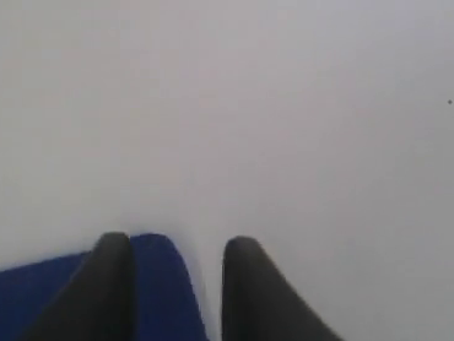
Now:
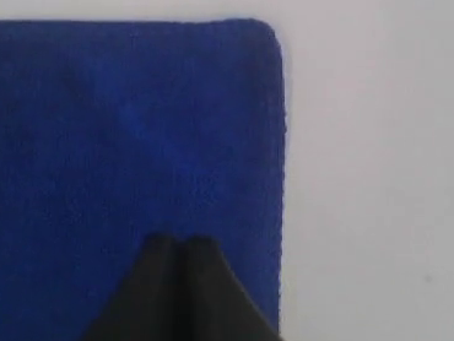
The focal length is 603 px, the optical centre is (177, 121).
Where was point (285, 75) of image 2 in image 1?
[196, 284]
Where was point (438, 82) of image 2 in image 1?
[353, 256]
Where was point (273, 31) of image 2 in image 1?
[172, 242]
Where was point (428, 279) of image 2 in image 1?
out of view
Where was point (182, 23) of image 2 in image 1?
[77, 256]
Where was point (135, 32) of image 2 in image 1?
[29, 277]
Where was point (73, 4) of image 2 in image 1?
out of view
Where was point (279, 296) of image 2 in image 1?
out of view
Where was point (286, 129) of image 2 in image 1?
out of view
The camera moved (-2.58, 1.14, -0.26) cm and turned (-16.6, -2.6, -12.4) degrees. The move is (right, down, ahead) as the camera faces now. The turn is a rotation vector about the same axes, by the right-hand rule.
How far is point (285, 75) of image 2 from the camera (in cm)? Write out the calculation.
Match in image 1: (196, 284)
Lens distortion: small
Corrected for the turn = (196, 284) rotated by (16.6, 2.6, 12.4) degrees = (207, 110)
Parallax in x = 207 − 285 = -78 px
Pixels from centre = 207 − 177 = 30 px
Depth = (focal length × move right − pixels from centre × move ahead) / parallax = (603 × (-2.58) − 30 × (-0.26)) / (-78) = (-1555.74 − (-7.8)) / (-78) = -1547.94 / (-78) = 19.8 cm
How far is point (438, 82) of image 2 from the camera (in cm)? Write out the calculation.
Match in image 1: (353, 256)
Lens distortion: small
Corrected for the turn = (353, 256) rotated by (16.6, 2.6, 12.4) degrees = (363, 118)
Parallax in x = 363 − 438 = -75 px
Pixels from centre = 363 − 177 = 186 px
Depth = (focal length × move right − pixels from centre × move ahead) / parallax = (603 × (-2.58) − 186 × (-0.26)) / (-75) = (-1555.74 − (-48.36)) / (-75) = -1507.38 / (-75) = 20.1 cm
